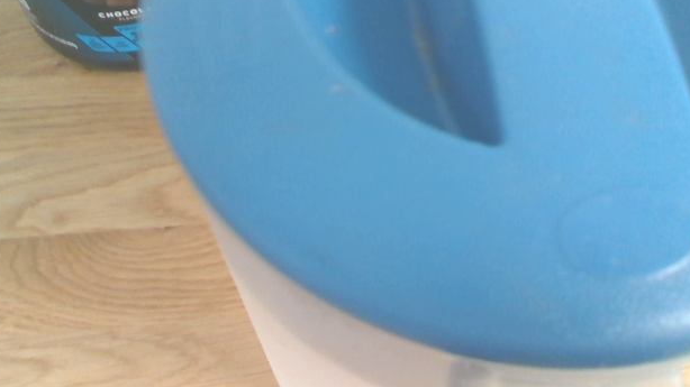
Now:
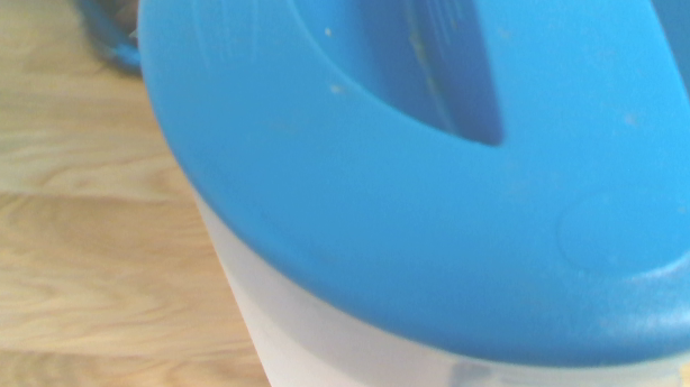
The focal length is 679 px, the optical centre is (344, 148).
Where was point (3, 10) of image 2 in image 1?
out of view
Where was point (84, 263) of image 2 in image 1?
[82, 321]
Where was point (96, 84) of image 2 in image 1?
[56, 85]
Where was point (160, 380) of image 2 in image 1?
out of view
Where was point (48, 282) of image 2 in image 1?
[41, 352]
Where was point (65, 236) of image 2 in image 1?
[52, 289]
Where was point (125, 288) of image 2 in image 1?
[138, 348]
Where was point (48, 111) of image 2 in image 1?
[3, 128]
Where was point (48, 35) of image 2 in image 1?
out of view
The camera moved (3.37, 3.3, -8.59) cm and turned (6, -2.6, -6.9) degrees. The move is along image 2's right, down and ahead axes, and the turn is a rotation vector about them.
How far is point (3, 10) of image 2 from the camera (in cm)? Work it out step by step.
Match in image 1: out of view, so can't triangulate
Depth ≈ 52.5 cm
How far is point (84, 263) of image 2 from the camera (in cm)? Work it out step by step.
Match in image 1: (82, 321)
Lens distortion: small
Without the rotation = (82, 321) rotated by (-6, 2.6, 6.9) degrees = (86, 363)
Disparity in y = 363 - 263 = 100 px
Pixels from centre = 363 - 148 = 215 px
Depth = (focal length * move down - pixels from centre * move ahead) / disparity = (679 * 3.3 - 215 * (-8.59)) / 100 = (2240.7 - (-1846.85)) / 100 = 4087.55 / 100 = 40.9 cm
